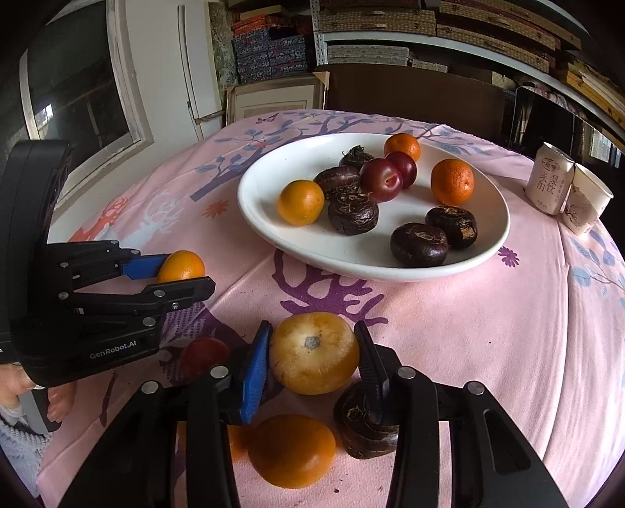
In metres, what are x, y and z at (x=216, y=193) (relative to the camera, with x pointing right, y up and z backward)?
(-0.121, 0.091, -0.273)

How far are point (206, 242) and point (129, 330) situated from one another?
0.442ft

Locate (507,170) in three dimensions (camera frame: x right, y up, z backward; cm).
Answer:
(32.5, 16.1, -28.3)

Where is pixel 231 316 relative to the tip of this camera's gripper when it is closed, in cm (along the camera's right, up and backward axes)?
(-5.8, 0.3, -2.6)

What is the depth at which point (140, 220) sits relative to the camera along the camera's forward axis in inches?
9.93

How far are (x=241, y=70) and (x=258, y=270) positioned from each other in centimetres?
159.3

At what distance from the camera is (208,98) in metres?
1.078

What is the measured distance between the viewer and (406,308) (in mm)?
147

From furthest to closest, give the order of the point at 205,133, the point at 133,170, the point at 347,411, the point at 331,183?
1. the point at 205,133
2. the point at 133,170
3. the point at 331,183
4. the point at 347,411

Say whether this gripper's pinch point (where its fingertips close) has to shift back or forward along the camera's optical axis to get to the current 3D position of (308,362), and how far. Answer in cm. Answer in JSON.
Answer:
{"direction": "back", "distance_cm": 3.2}

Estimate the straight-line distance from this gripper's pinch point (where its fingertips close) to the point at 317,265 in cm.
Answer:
3.8

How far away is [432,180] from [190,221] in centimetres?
25.4

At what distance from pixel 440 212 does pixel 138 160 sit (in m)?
1.334

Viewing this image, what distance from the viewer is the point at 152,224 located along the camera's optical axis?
245 millimetres

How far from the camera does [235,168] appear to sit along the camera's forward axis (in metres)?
0.318

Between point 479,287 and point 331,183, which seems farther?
point 331,183

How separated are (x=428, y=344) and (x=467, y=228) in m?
0.089

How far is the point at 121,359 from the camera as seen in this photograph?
78mm

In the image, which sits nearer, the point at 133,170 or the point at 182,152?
the point at 182,152

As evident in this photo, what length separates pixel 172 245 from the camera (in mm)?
213

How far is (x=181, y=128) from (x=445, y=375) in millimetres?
1501

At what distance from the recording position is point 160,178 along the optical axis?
0.324 m

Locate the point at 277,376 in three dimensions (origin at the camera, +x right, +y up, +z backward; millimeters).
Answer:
(-17, -50, -101)

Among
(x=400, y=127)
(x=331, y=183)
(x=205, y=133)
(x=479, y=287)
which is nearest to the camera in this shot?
(x=479, y=287)

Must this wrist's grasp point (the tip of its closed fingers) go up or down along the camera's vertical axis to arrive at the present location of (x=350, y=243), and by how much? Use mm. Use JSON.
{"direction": "up", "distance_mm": 54}

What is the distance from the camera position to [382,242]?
17.8cm
